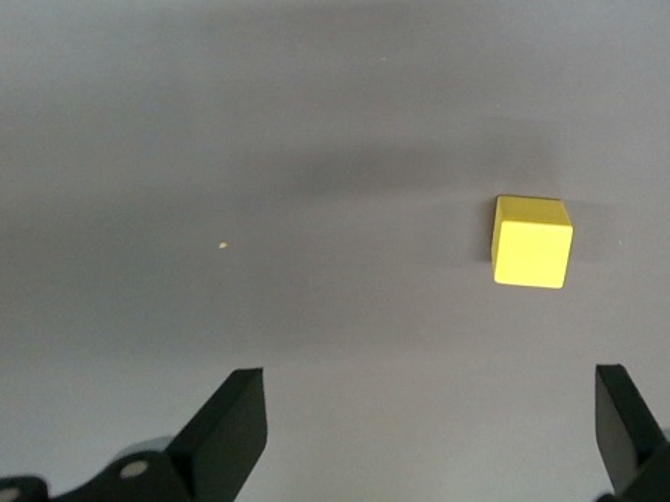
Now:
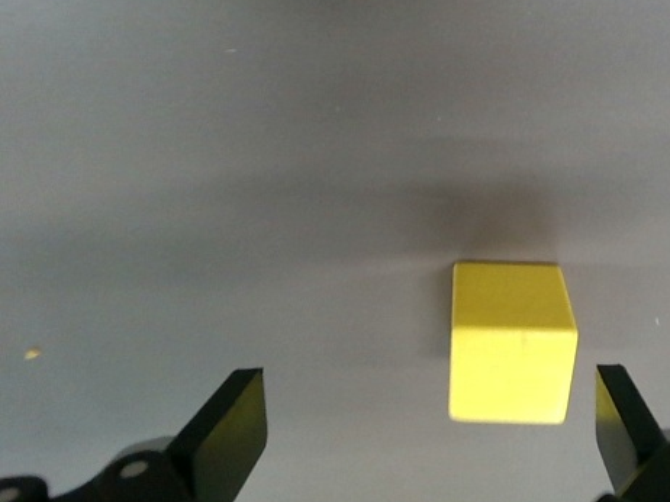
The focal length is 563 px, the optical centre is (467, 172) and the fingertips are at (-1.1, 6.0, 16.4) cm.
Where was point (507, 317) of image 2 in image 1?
[532, 219]
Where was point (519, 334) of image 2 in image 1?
[539, 226]
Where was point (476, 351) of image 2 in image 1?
[512, 236]
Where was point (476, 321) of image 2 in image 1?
[513, 218]
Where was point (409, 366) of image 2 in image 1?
[464, 266]
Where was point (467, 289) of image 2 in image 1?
[507, 206]
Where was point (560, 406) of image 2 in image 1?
[561, 276]
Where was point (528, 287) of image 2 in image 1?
[543, 209]
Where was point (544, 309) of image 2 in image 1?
[553, 217]
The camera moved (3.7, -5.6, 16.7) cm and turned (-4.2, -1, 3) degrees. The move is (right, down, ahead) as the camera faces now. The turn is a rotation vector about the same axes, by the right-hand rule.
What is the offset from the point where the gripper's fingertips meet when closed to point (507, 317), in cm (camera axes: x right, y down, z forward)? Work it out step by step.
Match in image 1: (532, 219)
Lens distortion: small
Corrected for the turn = (532, 219) rotated by (4.2, 1, -3) degrees = (543, 174)
Disparity in y = 174 - 317 = -143 px
Pixels from centre = 174 - 172 = 2 px
Depth = (focal length * move down - pixels from centre * move ahead) / disparity = (563 * (-5.6) - 2 * 16.7) / (-143) = (-3152.8 - 33.4) / (-143) = -3186.2 / (-143) = 22.3 cm
Right of the camera = (x - centre x) * depth / focal length = (507 - 467) * 22.3 / 563 = 1.6 cm
Down from the camera = (y - centre y) * depth / focal length = (317 - 172) * 22.3 / 563 = 5.7 cm
From the fingertips = (right, down, depth) - fingertips = (1.6, 5.7, 22.3) - (-1.1, 6.0, 16.4) = (2.7, -0.3, 5.9) cm
Between the fingers? no
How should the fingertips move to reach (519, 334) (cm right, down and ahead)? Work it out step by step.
Match in image 1: (539, 226)
Lens distortion: small
Corrected for the turn = (539, 226) rotated by (4.2, 1, -3) degrees = (550, 181)
Disparity in y = 181 - 334 = -153 px
Pixels from centre = 181 - 172 = 9 px
Depth = (focal length * move down - pixels from centre * move ahead) / disparity = (563 * (-5.6) - 9 * 16.7) / (-153) = (-3152.8 - 150.3) / (-153) = -3303.1 / (-153) = 21.6 cm
Right of the camera = (x - centre x) * depth / focal length = (519 - 467) * 21.6 / 563 = 2.0 cm
Down from the camera = (y - centre y) * depth / focal length = (334 - 172) * 21.6 / 563 = 6.2 cm
From the fingertips = (right, down, depth) - fingertips = (2.0, 6.2, 21.6) - (-1.1, 6.0, 16.4) = (3.1, 0.2, 5.2) cm
Between the fingers? no
